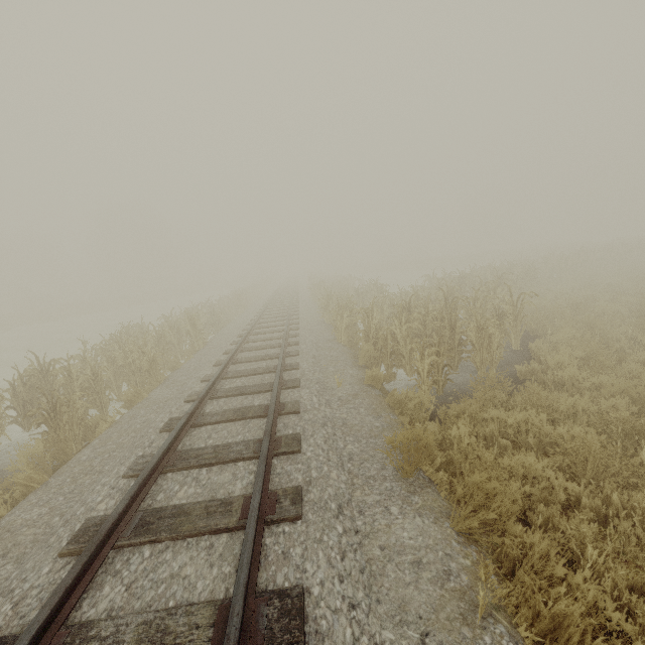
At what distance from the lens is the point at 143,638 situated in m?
2.42

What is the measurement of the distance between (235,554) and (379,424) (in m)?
3.03

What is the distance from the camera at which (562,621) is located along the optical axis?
8.16 feet

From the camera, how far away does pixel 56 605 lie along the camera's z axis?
2590mm

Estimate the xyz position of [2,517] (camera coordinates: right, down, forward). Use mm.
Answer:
(-4352, 2653, 4387)

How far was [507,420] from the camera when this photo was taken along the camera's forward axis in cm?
543

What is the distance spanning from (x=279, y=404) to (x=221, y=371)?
271 cm

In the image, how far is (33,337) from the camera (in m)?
28.9

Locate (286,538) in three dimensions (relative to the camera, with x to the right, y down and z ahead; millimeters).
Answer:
(-357, 2156, 3217)

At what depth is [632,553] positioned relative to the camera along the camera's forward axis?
10.9ft

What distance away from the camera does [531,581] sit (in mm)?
2639

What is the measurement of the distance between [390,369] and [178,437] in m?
5.53

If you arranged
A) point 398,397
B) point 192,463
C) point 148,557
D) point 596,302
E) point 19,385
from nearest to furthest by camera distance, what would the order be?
point 148,557, point 192,463, point 398,397, point 19,385, point 596,302

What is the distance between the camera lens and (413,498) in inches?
148

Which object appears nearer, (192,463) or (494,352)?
(192,463)

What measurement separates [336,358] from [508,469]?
576 centimetres

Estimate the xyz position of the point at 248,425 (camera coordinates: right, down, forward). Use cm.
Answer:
(-128, 179, 559)

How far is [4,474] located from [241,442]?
523 centimetres

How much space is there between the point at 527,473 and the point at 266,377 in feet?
18.2

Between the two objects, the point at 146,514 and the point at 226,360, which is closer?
the point at 146,514

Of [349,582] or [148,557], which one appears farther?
[148,557]

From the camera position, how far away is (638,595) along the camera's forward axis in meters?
2.88

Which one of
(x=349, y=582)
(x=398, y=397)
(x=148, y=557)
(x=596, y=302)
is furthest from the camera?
(x=596, y=302)
